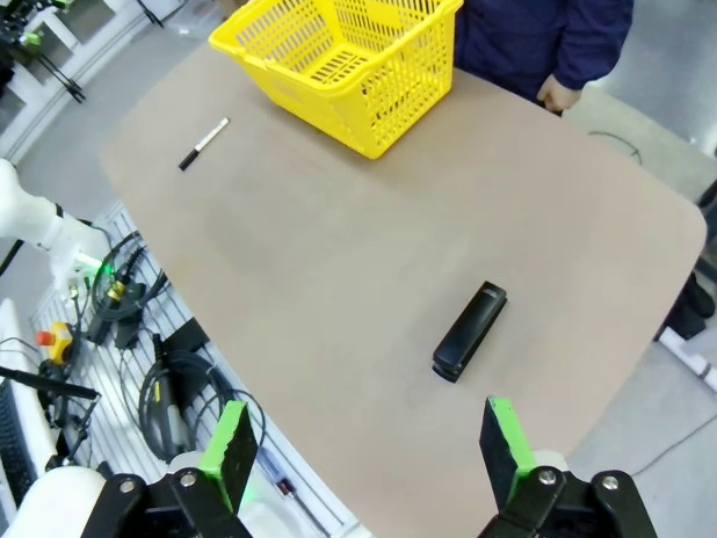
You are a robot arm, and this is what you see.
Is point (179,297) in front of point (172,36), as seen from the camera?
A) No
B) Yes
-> B)
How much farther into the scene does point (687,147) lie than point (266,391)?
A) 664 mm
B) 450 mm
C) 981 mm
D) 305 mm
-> A)
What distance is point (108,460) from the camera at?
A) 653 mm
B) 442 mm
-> A)
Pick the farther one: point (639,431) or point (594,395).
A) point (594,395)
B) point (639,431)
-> B)
